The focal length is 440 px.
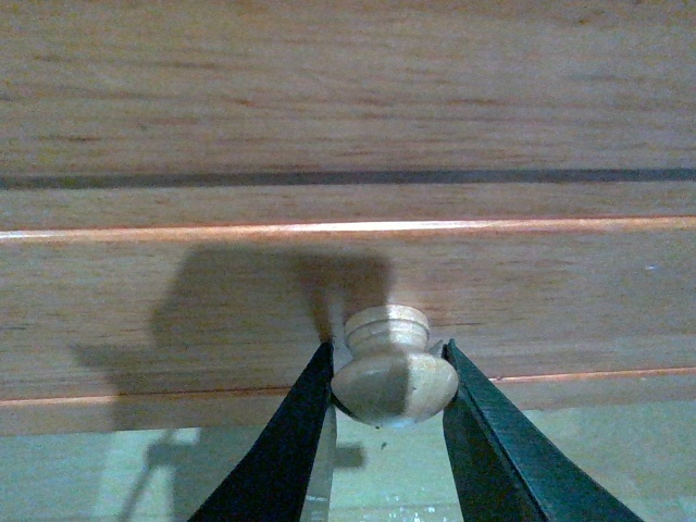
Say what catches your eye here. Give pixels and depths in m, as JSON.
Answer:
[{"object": "round knob", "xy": [392, 375], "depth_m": 0.075}]

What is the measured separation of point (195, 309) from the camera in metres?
0.08

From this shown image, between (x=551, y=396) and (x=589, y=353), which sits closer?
(x=589, y=353)

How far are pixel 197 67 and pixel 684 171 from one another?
0.07m

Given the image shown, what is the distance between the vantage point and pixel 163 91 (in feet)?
0.16

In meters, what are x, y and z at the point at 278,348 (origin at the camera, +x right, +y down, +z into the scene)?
(-0.015, 0.018, 0.095)

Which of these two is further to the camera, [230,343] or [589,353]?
[589,353]

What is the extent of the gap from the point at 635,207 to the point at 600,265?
1.3 centimetres

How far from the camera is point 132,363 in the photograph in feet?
0.32

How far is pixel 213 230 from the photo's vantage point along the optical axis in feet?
0.21

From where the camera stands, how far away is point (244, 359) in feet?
0.33

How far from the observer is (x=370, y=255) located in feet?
0.23

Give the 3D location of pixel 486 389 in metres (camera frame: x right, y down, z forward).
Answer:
(0.026, 0.023, 0.080)

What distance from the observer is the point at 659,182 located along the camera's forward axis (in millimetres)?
63

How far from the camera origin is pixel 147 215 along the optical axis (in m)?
0.06

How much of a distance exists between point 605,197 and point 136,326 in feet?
0.28

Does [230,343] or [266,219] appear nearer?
[266,219]
